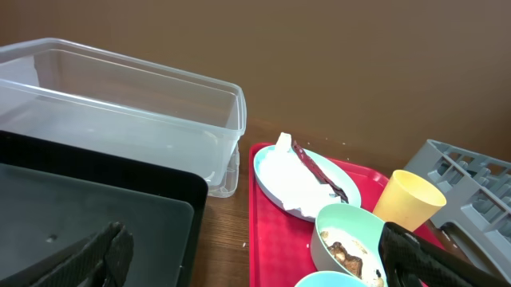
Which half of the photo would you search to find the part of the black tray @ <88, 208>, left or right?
left
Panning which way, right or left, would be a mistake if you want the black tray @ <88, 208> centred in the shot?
right
